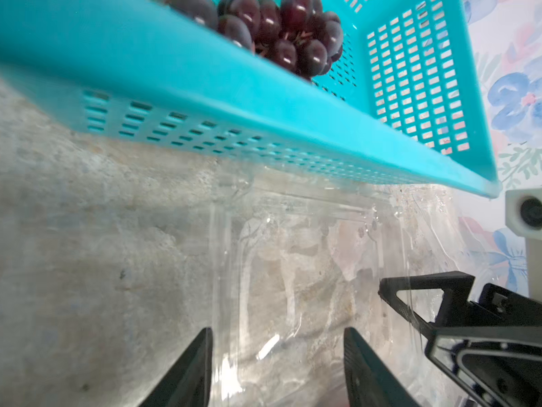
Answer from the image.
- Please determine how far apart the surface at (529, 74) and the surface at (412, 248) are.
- 438 mm
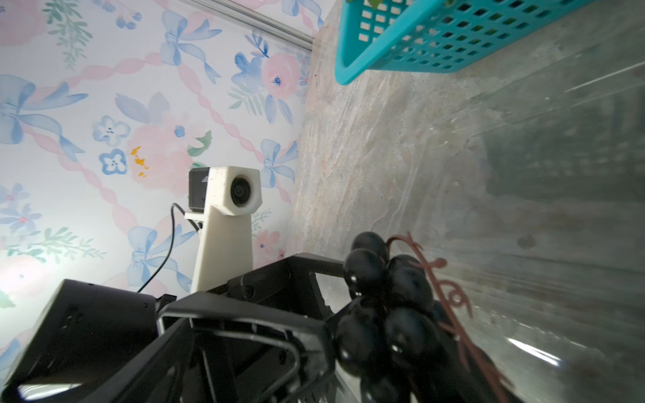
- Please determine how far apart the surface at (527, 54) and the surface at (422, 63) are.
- 75 mm
